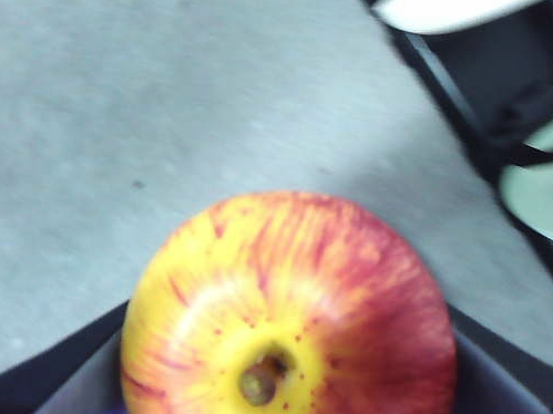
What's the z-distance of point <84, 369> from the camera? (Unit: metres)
Maybe 0.092 m.
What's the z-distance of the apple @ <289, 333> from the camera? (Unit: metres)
Maybe 0.084 m.
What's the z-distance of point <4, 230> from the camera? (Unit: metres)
Maybe 0.309 m.
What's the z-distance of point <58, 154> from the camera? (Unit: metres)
Maybe 0.315 m.
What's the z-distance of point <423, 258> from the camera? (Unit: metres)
Maybe 0.346 m.
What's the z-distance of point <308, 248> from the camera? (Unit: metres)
Maybe 0.086 m.
